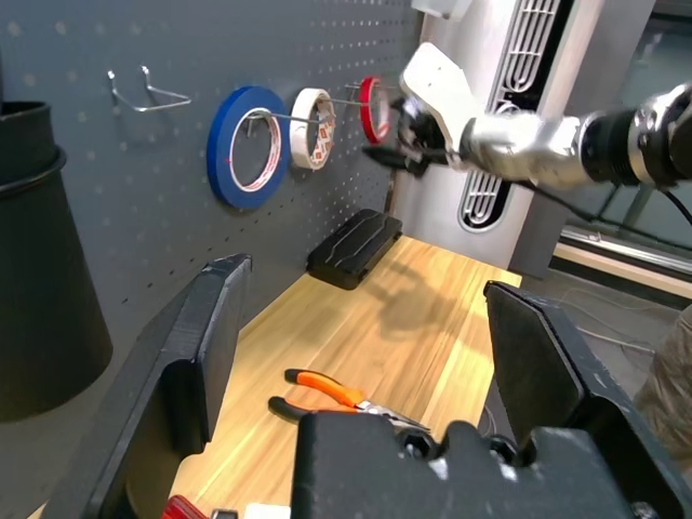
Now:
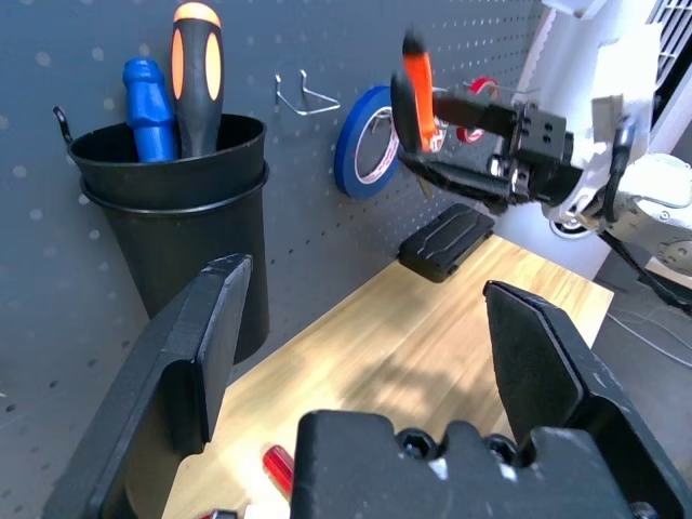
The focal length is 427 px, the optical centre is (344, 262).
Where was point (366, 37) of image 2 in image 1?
[220, 33]
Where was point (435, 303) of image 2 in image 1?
[348, 310]
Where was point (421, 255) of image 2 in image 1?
[329, 264]
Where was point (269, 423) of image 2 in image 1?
hidden
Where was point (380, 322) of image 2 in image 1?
[292, 338]
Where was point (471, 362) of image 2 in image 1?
[390, 366]
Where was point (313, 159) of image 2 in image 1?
[177, 167]
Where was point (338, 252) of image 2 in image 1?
hidden
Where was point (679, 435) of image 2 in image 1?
hidden
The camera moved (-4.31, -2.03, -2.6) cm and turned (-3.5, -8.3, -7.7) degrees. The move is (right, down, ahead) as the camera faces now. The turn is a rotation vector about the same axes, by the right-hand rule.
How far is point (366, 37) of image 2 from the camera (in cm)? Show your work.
Match in image 1: (220, 33)
Lens distortion: small
With the camera's turn undone = (220, 33) rotated by (3.5, 8.3, 7.7) degrees = (315, -6)
Shift in x = 315 − 366 = -51 px
Pixels from centre = 315 − 344 = -29 px
Depth = (focal length × move right − pixels from centre × move ahead) / shift = (427 × (-4.31) − (-29) × (-2.6)) / (-51) = (-1840.37 − 75.4) / (-51) = -1915.77 / (-51) = 37.6 cm
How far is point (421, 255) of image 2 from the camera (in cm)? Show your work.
Match in image 1: (329, 264)
Lens distortion: small
With the camera's turn undone = (329, 264) rotated by (3.5, 8.3, 7.7) degrees = (393, 240)
Shift in x = 393 − 421 = -28 px
Pixels from centre = 393 − 344 = 49 px
Depth = (focal length × move right − pixels from centre × move ahead) / shift = (427 × (-4.31) − 49 × (-2.6)) / (-28) = (-1840.37 − (-127.4)) / (-28) = -1712.97 / (-28) = 61.2 cm
